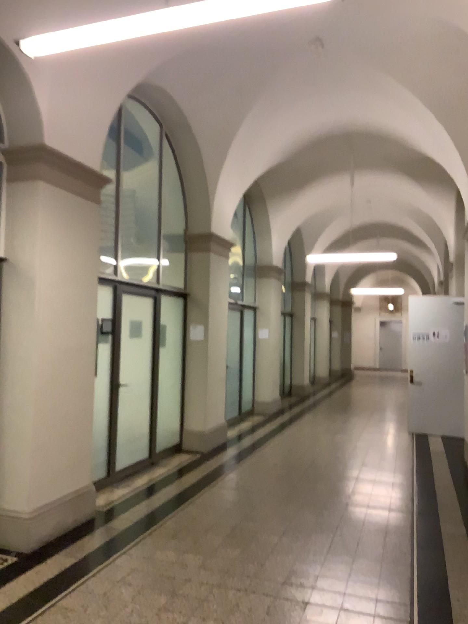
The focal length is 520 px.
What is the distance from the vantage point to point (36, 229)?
4.07m

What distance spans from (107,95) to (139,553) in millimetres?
3787

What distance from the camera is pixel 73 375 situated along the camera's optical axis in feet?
14.3

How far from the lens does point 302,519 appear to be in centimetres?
449

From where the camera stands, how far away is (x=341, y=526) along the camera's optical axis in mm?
4332

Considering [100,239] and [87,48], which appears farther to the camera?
[100,239]

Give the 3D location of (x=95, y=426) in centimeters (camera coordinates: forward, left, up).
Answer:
(480, 127, -112)

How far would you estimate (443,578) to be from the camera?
11.6 feet

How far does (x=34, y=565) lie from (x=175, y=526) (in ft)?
3.55

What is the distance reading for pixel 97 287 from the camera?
4.77m

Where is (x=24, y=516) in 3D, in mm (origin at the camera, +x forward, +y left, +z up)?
(3881, 1549, -1570)

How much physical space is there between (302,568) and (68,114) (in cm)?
391

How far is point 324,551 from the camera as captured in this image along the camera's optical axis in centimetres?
390

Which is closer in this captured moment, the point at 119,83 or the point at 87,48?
the point at 87,48

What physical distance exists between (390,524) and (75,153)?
4.07 meters

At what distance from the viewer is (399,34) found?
178 inches

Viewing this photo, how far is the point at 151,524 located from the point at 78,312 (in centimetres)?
184

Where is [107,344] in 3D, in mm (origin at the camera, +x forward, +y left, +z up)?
(4879, 1174, -359)

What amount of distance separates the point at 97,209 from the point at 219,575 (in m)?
3.20

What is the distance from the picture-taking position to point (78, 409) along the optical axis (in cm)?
444
